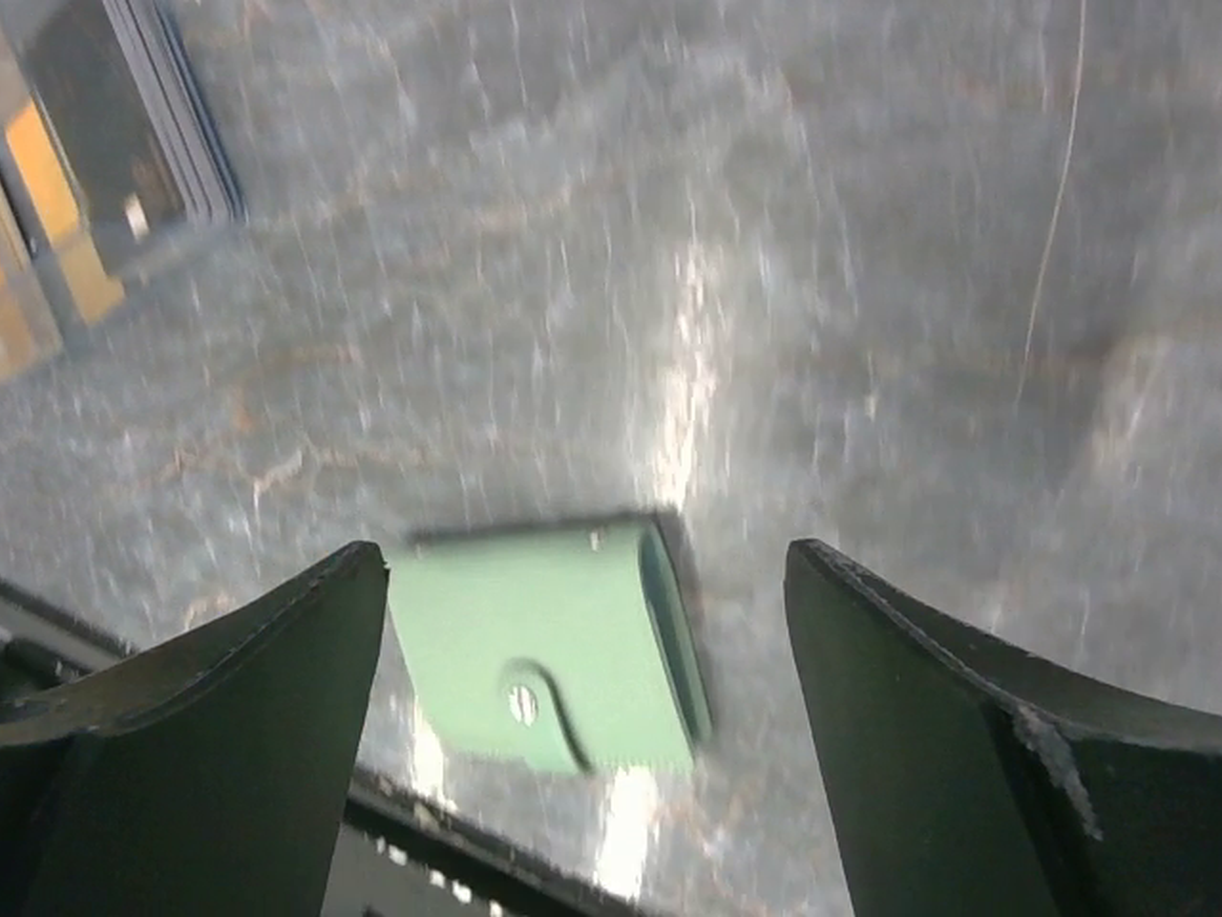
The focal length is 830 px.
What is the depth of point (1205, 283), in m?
0.175
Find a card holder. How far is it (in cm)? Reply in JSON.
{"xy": [550, 640], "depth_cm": 26.0}
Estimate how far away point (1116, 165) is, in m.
0.177
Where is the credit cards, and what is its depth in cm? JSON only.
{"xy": [54, 161], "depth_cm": 33.0}
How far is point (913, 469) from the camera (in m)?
0.212
